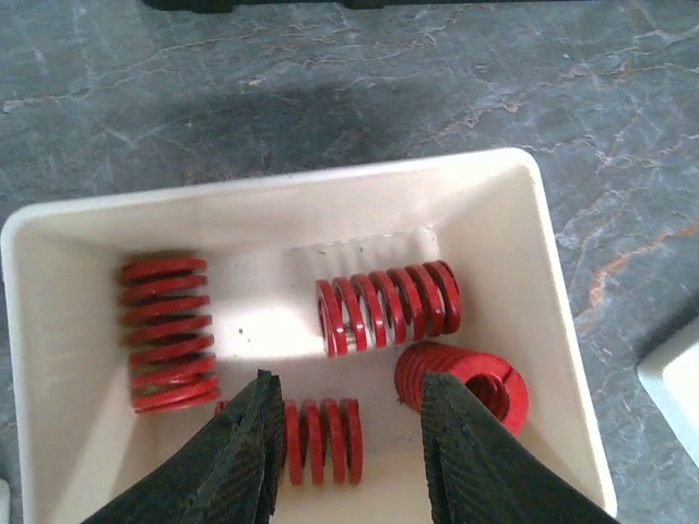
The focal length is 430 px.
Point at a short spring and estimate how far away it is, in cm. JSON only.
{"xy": [319, 440], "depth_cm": 15.0}
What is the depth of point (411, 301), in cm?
15.4
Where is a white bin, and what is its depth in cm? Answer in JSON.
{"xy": [513, 218], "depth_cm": 13.5}
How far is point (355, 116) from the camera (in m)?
0.197
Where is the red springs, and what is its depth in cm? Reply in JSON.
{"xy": [388, 309], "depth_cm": 15.7}
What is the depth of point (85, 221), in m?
0.116
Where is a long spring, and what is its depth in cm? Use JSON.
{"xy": [167, 333], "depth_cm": 14.7}
